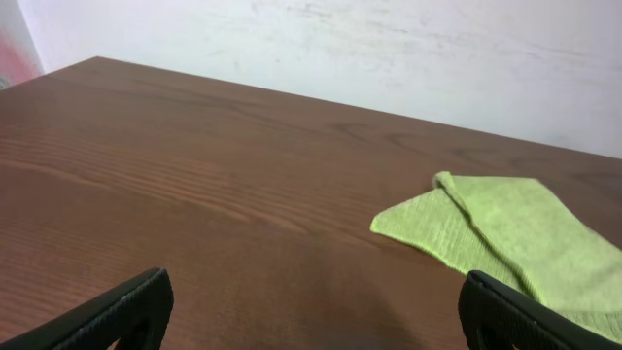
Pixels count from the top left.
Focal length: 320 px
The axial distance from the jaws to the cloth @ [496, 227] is 227 mm.
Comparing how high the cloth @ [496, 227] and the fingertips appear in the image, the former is higher.
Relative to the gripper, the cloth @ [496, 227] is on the right.
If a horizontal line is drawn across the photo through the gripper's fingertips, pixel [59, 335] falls below it.
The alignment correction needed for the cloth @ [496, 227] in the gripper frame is 209 mm to the right and 139 mm down.
